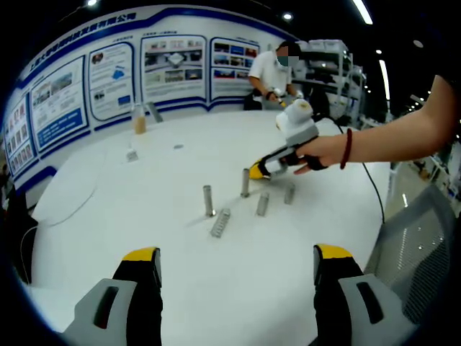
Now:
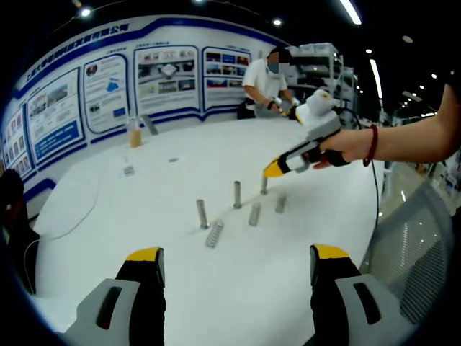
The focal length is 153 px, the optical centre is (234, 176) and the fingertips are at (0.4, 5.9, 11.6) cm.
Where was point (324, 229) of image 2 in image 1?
[331, 225]
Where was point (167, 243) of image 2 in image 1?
[168, 234]
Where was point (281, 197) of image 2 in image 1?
[290, 189]
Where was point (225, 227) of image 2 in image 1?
[232, 216]
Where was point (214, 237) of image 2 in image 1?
[220, 227]
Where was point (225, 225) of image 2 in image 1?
[232, 215]
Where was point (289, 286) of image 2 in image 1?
[294, 281]
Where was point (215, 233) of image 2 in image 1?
[221, 222]
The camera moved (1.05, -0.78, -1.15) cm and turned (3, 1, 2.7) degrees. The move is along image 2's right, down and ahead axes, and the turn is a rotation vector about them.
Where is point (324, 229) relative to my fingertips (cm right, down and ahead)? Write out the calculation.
Match in image 1: (331, 225)
Lens distortion: too large to triangulate
Depth by eye ≈ 23.8 cm
Right of the camera ≈ 16.9 cm
Down from the camera ≈ 9.9 cm
Offset = (right, down, depth) - fingertips = (16.9, 9.9, 23.8) - (0.4, 5.9, 11.6) = (16.5, 4.0, 12.2) cm
Would the fingertips close on that exact spot? no
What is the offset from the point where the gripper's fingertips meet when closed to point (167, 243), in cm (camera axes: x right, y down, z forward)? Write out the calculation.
Match in image 1: (168, 234)
Lens distortion: too large to triangulate
Depth by eye ≈ 22.5 cm
Right of the camera ≈ -11.3 cm
Down from the camera ≈ 11.3 cm
Offset = (right, down, depth) - fingertips = (-11.3, 11.3, 22.5) - (0.4, 5.9, 11.6) = (-11.7, 5.4, 10.9) cm
Would the fingertips close on that exact spot? no
